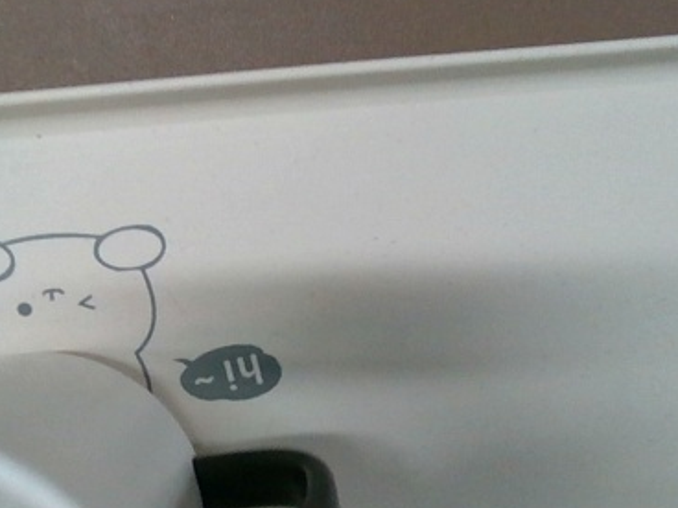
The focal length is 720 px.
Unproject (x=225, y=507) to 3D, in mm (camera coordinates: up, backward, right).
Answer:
(-68, -185, -30)

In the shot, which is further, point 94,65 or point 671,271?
point 671,271

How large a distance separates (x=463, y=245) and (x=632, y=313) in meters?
0.053

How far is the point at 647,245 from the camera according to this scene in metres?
0.207

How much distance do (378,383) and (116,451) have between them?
0.082 metres

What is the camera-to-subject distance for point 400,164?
0.196m

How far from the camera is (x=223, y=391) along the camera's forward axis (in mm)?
196

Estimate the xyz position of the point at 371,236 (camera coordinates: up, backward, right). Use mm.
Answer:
(4, -197, 8)

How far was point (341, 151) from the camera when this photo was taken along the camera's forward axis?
19.4cm

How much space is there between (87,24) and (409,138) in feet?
0.291

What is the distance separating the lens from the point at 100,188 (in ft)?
0.612

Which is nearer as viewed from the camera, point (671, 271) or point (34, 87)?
point (34, 87)

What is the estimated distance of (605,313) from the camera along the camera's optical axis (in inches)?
8.18

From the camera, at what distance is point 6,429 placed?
0.404 ft

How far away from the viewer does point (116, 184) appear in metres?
0.187

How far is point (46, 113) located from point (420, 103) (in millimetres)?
97

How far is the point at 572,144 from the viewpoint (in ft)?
0.662

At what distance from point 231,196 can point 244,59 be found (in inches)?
1.39

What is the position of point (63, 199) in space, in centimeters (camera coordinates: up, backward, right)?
(1.5, -18.5, -7.3)

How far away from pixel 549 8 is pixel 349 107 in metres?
0.058

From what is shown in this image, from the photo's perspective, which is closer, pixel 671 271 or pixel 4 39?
pixel 4 39
